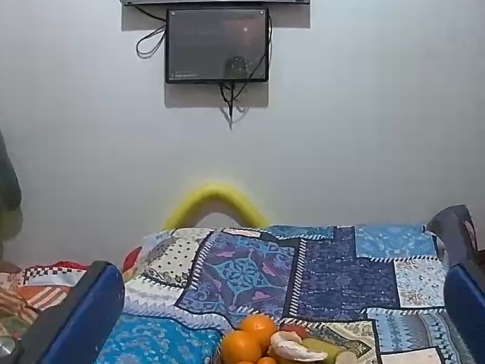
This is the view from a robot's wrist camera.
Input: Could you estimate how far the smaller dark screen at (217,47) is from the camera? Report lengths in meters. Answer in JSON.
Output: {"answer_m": 1.41}
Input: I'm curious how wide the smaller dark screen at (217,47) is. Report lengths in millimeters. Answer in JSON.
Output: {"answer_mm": 385}
